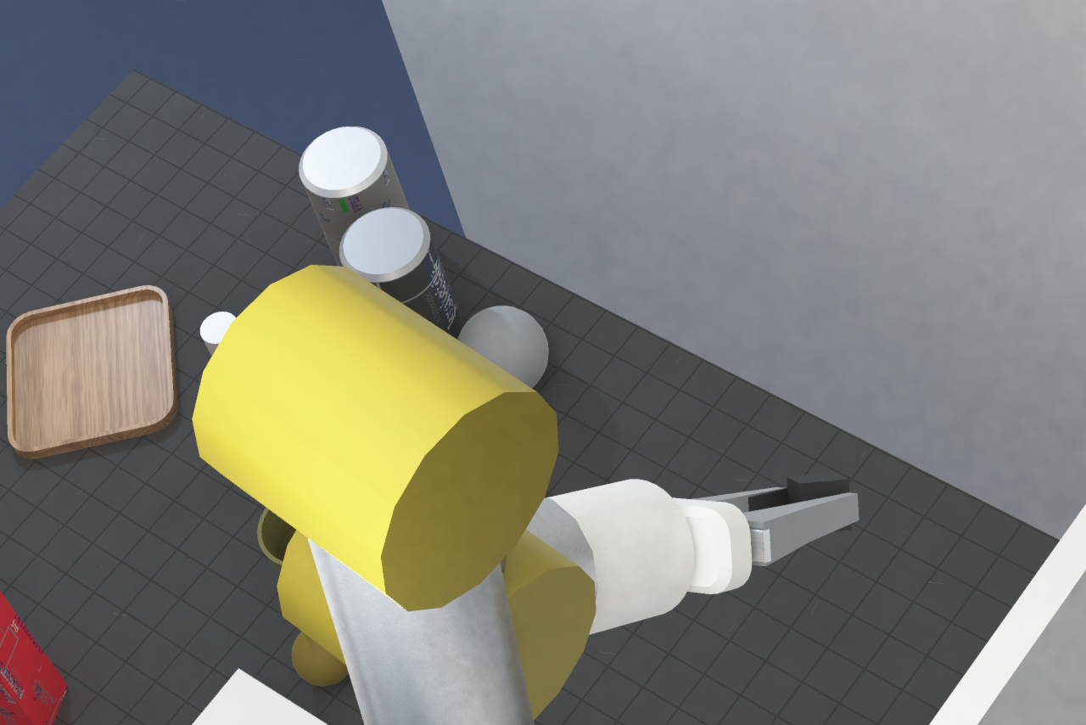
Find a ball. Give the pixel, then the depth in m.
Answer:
[508, 341], 1.868 m

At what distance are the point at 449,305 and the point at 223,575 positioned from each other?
0.251m

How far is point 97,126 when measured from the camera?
7.048ft

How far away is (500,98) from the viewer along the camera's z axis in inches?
95.76

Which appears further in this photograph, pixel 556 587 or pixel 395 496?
pixel 556 587

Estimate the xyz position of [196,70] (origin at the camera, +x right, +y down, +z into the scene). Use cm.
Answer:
(-45.1, -38.0, 344.9)

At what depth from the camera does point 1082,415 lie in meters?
2.197

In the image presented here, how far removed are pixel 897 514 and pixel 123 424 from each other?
1.902ft

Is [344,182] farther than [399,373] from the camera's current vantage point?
Yes

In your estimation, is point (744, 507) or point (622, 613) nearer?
point (622, 613)

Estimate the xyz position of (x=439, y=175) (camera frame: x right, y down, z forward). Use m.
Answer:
(-0.127, -0.231, 3.269)

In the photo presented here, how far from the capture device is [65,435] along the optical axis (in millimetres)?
1972

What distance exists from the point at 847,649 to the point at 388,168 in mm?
484

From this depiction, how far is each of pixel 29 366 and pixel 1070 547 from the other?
0.937m

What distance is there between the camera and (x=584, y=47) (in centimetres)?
225.7

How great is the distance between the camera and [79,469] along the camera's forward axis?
1.956m

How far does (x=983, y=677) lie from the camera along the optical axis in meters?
1.326

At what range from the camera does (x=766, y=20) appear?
6.697 feet
